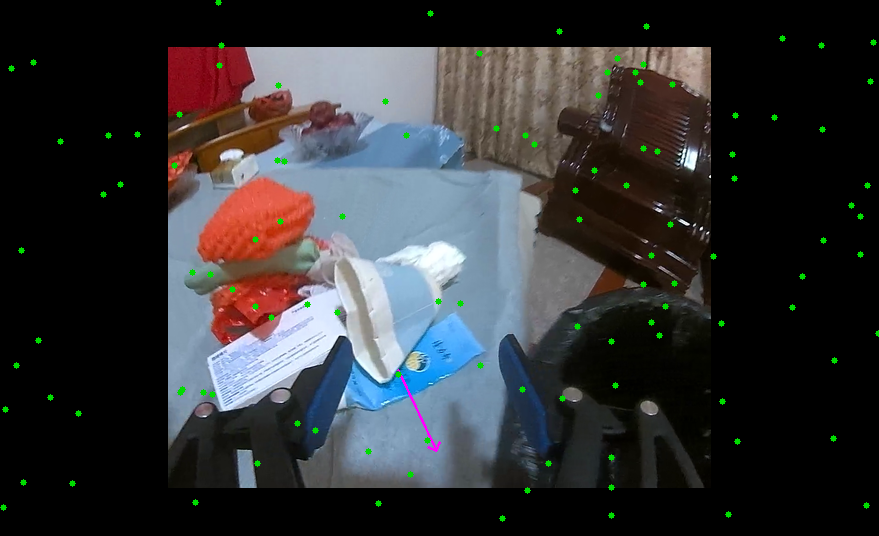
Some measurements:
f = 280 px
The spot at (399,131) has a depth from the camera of 88.5 cm.
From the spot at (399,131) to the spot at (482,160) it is 150.3 cm.
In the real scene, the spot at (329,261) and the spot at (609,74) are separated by 200.8 cm, point to point.
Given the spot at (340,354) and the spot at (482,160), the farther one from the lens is the spot at (482,160).
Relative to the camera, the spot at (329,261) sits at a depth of 23.4 cm.
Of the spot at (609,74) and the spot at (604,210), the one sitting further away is the spot at (609,74).
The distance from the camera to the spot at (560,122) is 102.1 cm.
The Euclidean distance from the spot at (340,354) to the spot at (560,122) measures 126.4 cm.
